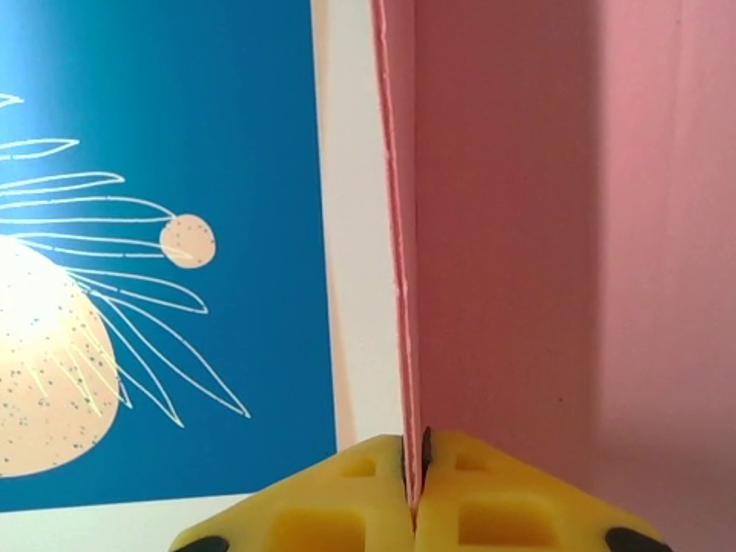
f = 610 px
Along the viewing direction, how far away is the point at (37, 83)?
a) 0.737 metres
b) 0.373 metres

b

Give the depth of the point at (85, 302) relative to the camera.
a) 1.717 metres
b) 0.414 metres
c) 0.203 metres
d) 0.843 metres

b

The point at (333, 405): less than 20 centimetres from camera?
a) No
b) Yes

a

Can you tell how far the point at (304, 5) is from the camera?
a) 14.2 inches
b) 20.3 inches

a

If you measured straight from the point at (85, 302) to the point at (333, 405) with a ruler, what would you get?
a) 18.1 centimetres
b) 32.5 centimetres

a

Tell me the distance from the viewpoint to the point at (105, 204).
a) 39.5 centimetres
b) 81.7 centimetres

a

